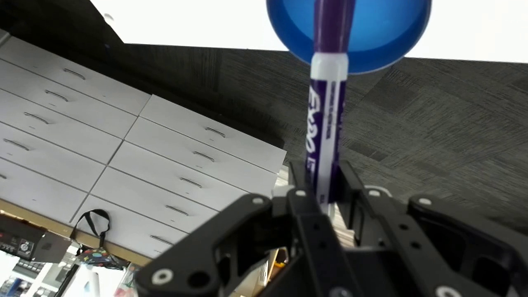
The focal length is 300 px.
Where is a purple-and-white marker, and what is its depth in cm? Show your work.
Pixel: (325, 97)
Edge pixels: (308, 103), (343, 107)
Size in the image = √((343 − 308)² + (107 − 103)²) = 35 px
Physical size ≈ 1.6 cm
Depth = focal length × physical size / size in the image = 300 × 1.6 / 35 = 13.7 cm
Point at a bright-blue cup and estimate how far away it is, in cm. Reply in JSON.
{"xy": [389, 21], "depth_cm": 15.1}
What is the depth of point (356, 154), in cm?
155.9
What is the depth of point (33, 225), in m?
1.339
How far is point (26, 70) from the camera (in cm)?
149.9
